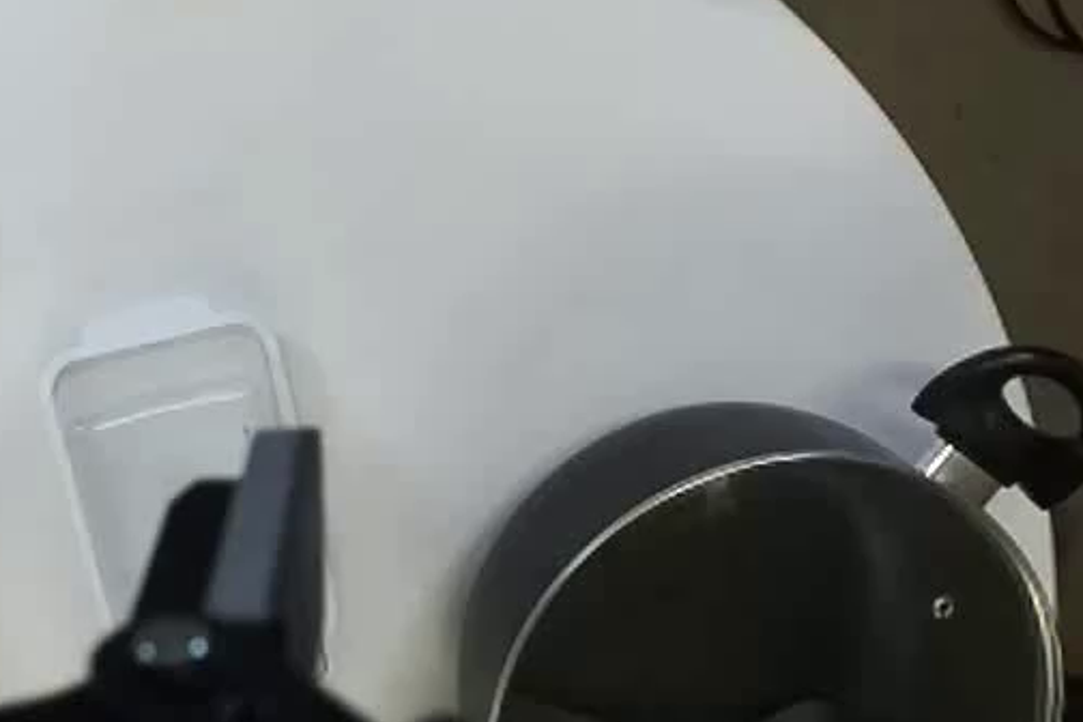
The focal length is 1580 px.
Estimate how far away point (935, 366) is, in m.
0.69
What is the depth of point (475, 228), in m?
0.65
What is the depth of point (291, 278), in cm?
64.0
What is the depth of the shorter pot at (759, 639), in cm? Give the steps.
True size ≈ 22.4 cm
Opposite edges: (474, 590), (1047, 594)
Apparent size = √((1047 − 474)² + (594 − 590)²) = 573 px
Depth = focal length × true size / apparent size = 1580 × 22.4 / 573 = 61.8 cm
